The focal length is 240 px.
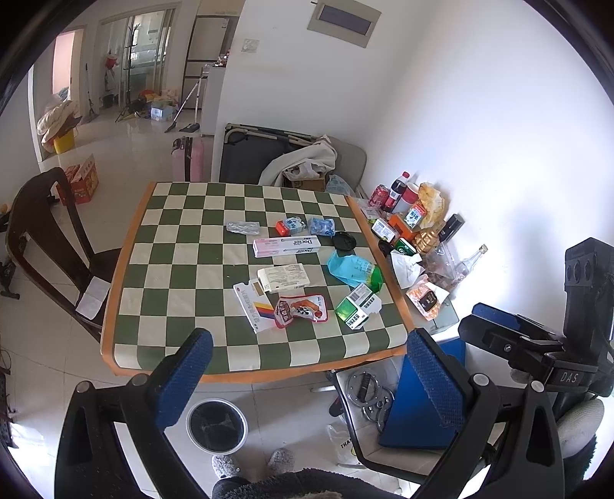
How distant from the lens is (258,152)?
1.404 metres

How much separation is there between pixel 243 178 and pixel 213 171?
0.843 feet

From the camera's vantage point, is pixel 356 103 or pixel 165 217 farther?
pixel 356 103

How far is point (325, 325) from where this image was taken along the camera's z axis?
63.5 centimetres

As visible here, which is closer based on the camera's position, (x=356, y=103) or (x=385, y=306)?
(x=385, y=306)

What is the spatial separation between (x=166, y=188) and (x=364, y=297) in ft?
2.721

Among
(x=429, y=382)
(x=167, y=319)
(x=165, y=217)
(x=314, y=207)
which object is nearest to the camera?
(x=429, y=382)

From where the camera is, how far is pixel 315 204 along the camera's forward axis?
982mm

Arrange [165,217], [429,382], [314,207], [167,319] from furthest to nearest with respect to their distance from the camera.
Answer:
[314,207] → [165,217] → [167,319] → [429,382]

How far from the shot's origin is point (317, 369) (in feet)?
1.986

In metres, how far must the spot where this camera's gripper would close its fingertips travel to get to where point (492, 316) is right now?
0.209

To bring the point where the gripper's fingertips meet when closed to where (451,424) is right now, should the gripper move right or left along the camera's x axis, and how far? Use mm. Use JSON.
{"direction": "right", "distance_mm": 58}

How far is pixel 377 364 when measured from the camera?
919mm

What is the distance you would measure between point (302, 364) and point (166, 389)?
549mm

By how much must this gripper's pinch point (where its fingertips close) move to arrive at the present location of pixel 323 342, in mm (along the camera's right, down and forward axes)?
(37, 184, 469)

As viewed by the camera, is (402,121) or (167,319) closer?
(167,319)

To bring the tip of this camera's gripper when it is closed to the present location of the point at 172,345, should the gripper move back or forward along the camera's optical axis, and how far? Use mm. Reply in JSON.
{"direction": "forward", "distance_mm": 339}

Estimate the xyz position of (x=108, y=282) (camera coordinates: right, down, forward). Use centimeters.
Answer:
(-89.6, 9.7, 76.5)

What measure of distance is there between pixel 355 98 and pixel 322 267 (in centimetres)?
122.4

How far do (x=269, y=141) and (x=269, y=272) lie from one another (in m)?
1.062

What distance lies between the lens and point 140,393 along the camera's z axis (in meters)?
0.061

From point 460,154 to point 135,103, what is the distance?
4486 millimetres

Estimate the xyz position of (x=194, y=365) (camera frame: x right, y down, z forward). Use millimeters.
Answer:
(-54, 49, 93)

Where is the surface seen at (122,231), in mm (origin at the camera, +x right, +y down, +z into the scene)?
(-1428, -223, 1369)

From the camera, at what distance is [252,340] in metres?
0.547

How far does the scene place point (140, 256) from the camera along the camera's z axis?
22.69 inches

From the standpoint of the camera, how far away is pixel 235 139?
4.393 feet
